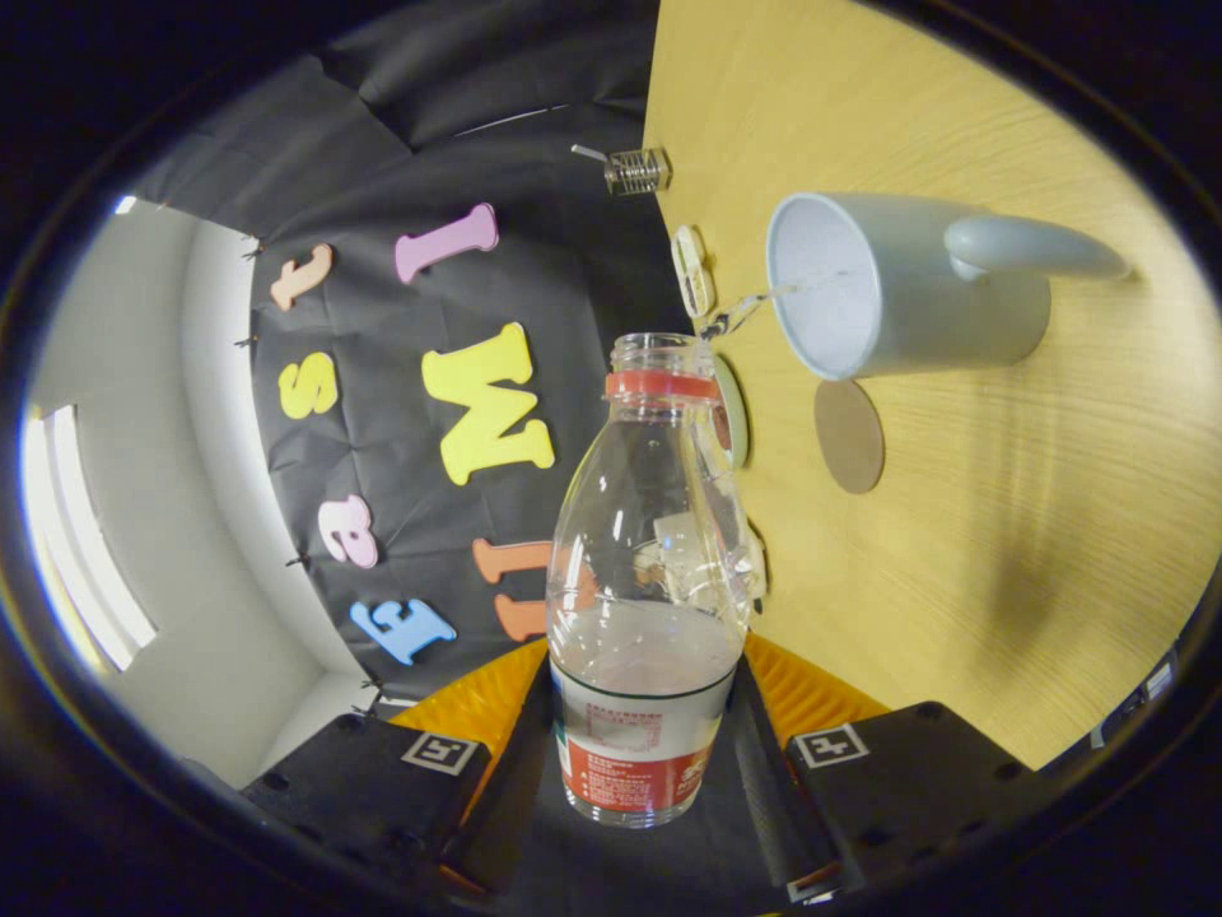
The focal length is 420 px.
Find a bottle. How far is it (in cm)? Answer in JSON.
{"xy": [643, 583], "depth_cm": 10.1}
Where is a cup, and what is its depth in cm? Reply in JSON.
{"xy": [909, 284], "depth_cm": 8.7}
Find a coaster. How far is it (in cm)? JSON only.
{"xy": [847, 418], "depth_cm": 27.0}
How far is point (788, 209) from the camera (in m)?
0.106
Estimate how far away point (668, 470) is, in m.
0.104
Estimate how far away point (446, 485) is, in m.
0.933
